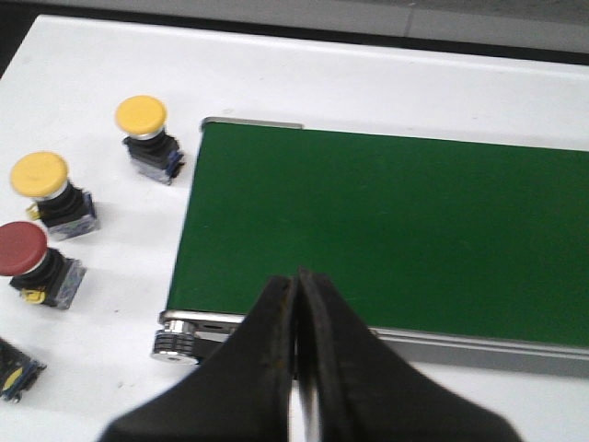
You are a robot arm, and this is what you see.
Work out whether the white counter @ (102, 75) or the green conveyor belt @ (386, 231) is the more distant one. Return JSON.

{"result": "white counter"}

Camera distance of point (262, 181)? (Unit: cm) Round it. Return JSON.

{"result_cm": 32}

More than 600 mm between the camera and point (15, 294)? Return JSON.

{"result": false}

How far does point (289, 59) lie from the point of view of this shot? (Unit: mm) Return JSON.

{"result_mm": 487}

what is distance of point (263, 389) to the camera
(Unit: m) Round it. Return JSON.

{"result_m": 0.07}

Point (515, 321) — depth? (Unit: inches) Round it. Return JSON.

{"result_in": 11}

